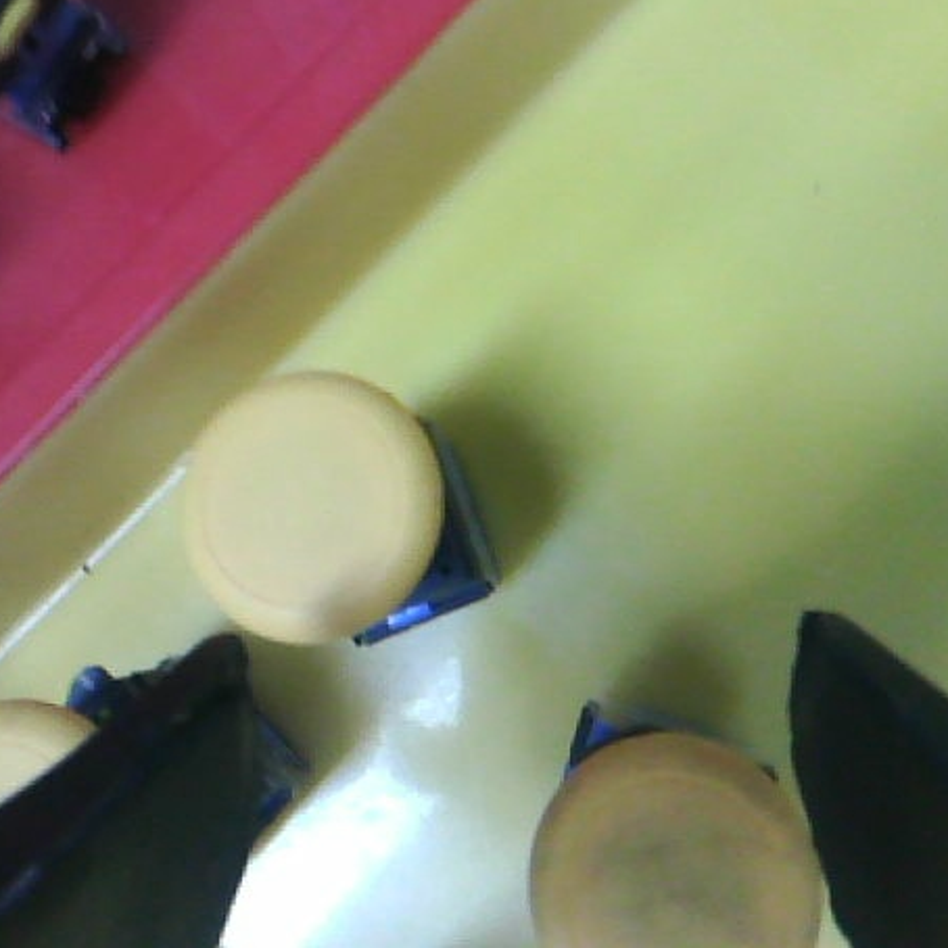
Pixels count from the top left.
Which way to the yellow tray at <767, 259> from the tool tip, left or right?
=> right
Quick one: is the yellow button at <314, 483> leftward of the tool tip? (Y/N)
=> Y
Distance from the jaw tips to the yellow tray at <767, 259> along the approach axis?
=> about 12.0 cm
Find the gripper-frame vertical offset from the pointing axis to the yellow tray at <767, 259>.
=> 2.6 cm up
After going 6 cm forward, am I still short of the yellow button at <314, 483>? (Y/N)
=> N
